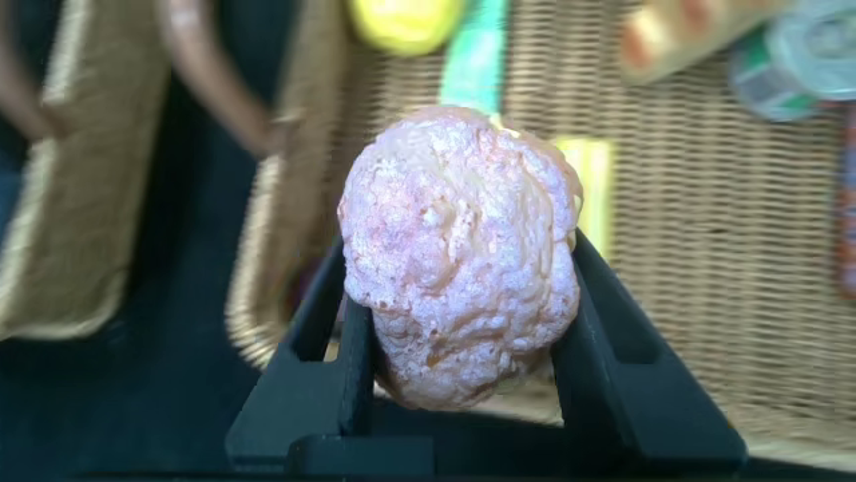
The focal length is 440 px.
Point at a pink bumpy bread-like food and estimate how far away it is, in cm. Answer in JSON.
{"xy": [459, 212], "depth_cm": 7.9}
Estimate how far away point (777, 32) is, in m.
0.216
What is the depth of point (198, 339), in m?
0.241
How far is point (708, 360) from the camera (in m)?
0.237
